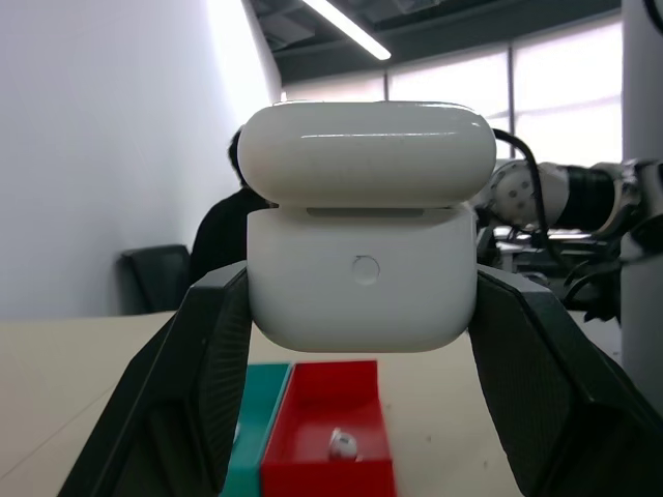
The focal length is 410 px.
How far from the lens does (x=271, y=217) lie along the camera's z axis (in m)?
0.089

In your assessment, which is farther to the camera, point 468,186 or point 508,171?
point 508,171

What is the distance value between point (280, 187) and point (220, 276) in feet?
0.077

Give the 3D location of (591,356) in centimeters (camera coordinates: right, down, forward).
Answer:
(3.9, 1.6, 6.1)

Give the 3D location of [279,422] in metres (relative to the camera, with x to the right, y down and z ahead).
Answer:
(-0.038, 0.126, 0.296)

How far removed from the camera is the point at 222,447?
0.071 m

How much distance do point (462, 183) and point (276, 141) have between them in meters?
0.036

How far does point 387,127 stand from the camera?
2.99 inches

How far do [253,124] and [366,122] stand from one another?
0.022 m

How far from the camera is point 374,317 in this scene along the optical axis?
0.282 ft

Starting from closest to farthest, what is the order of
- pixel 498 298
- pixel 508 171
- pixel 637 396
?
pixel 637 396 < pixel 498 298 < pixel 508 171

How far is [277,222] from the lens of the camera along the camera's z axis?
0.088 meters

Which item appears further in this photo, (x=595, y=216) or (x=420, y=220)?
(x=595, y=216)

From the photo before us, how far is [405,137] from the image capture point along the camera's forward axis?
7.6cm

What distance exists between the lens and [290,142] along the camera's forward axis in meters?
0.076

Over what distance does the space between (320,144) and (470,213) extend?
0.037 meters

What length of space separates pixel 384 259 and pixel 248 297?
0.104 feet

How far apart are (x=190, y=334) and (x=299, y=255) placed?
2.9cm

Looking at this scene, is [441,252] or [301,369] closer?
[441,252]

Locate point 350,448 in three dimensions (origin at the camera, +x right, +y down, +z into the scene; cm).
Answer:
(1.4, 14.0, 28.7)

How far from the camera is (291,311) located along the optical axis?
0.087 meters

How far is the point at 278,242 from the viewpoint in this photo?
0.287 ft

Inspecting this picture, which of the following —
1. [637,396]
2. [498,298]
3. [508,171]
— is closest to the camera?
[637,396]
